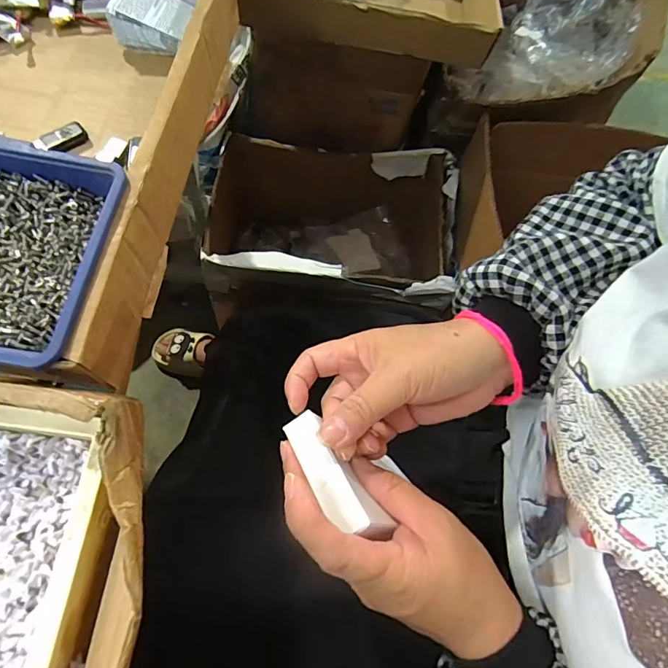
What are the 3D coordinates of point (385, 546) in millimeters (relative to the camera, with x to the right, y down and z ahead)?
(23, 104, 234)

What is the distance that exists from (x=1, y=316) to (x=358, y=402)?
0.634 ft

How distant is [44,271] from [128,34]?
228 mm

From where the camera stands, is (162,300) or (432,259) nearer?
(432,259)

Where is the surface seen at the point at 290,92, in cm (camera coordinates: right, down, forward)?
(-8.0, -43.1, 74.5)

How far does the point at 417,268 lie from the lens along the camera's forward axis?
0.902 meters

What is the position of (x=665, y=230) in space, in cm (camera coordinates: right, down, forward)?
(19.6, -6.4, 28.4)

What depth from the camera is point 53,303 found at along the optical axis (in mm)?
217

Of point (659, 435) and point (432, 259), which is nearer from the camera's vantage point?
point (659, 435)

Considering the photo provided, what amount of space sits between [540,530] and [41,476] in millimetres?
270

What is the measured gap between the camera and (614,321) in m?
0.245

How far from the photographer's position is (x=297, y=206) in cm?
95.9

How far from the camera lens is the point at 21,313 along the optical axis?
0.213 meters

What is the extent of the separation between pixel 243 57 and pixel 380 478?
0.763 meters

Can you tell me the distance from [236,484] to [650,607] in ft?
1.247

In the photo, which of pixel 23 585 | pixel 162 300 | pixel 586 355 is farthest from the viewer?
pixel 162 300

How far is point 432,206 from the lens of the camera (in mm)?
879

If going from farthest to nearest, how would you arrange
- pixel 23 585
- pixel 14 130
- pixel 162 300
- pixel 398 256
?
pixel 162 300 > pixel 398 256 > pixel 14 130 > pixel 23 585

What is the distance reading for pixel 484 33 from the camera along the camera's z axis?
0.567 meters

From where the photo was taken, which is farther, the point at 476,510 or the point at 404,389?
the point at 476,510

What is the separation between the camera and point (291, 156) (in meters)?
0.809

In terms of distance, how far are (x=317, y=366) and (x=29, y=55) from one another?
34.6cm

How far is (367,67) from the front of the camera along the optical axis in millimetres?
677
